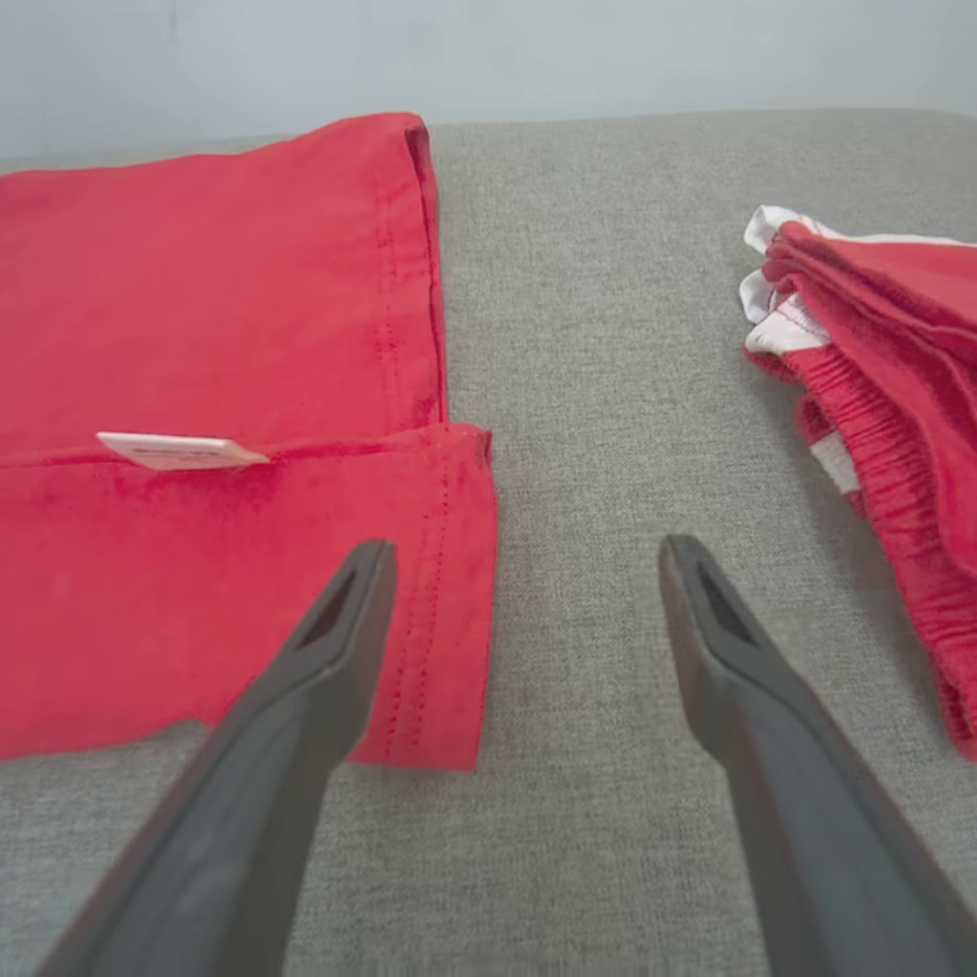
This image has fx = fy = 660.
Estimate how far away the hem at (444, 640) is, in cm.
16.0
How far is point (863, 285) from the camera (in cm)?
16.0
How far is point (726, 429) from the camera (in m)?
0.189
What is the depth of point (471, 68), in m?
0.412
